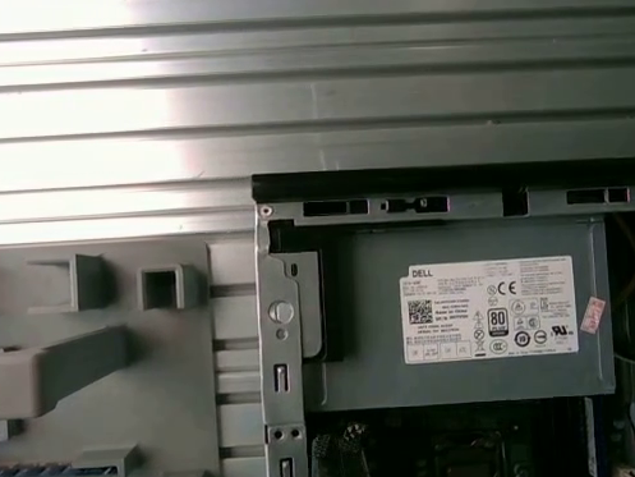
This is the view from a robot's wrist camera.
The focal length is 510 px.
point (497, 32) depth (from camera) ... 395 mm
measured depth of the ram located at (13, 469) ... 345 mm
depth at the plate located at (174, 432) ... 359 mm
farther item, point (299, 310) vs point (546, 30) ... point (546, 30)
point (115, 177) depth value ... 377 mm
